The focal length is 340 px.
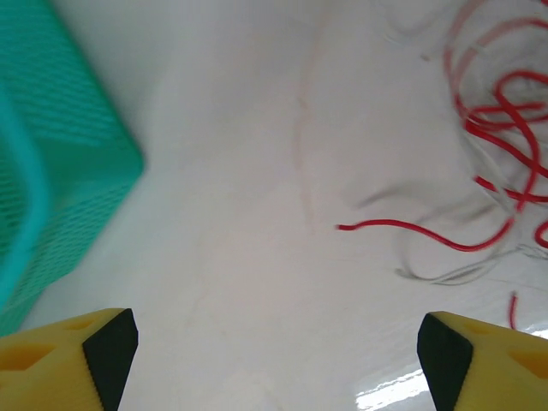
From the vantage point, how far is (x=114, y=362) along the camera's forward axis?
0.275 ft

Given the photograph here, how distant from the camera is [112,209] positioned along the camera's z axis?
30.1 centimetres

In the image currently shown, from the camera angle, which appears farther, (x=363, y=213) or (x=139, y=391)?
(x=139, y=391)

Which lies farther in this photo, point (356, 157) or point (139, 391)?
point (139, 391)

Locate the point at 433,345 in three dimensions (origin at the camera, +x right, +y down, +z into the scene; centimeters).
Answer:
(4.2, 3.6, 8.6)

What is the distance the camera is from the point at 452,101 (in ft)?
0.55

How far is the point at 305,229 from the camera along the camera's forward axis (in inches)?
8.71

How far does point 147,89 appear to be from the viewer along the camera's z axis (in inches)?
11.06

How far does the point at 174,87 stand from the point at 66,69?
9.3 centimetres

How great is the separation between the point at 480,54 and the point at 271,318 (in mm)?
204

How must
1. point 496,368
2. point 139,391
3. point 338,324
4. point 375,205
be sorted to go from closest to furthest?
point 496,368
point 375,205
point 338,324
point 139,391

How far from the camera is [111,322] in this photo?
8.2cm

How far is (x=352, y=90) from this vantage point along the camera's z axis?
0.19 m

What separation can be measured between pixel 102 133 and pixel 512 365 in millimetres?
280

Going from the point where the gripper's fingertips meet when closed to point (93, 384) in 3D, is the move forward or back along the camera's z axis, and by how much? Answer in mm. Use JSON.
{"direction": "back", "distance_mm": 19}

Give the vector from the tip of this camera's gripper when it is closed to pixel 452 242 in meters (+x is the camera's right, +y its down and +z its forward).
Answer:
(0.093, -0.014, 0.082)

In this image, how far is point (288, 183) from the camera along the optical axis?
223 mm

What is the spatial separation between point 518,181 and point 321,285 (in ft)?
0.40

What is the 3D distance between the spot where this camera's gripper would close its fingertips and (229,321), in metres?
0.19

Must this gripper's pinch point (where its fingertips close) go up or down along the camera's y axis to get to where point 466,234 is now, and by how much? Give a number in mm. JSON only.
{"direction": "up", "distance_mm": 19}

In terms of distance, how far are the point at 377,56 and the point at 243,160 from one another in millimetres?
108

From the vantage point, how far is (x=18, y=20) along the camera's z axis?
261 mm

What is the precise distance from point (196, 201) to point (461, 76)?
0.20 meters

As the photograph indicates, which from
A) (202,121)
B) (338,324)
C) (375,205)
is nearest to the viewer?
(375,205)

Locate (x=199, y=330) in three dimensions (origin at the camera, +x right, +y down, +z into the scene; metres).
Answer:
(-0.063, 0.108, 0.291)

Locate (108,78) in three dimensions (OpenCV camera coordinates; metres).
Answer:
(-0.150, -0.116, 0.305)

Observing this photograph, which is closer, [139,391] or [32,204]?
[32,204]
